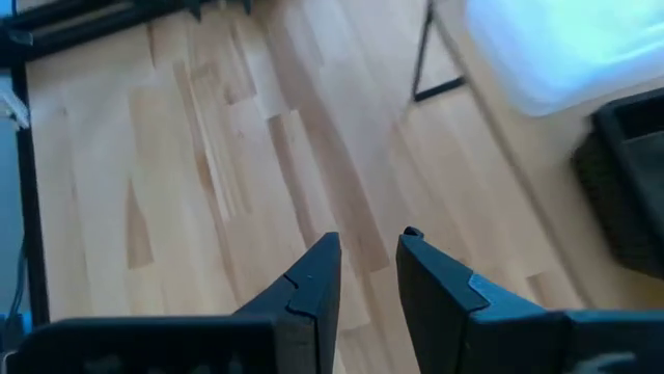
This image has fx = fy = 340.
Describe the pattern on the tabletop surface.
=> It has a wood-grain pattern made up of joined strips in lighter and darker tones.
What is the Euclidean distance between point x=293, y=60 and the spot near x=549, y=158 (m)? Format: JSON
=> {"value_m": 0.352}
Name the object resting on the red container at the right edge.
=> The container at the right edge is black, not red, and no object can be clearly seen resting on it.
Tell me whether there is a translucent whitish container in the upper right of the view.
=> Yes, a blurry translucent whitish container is in the upper right.
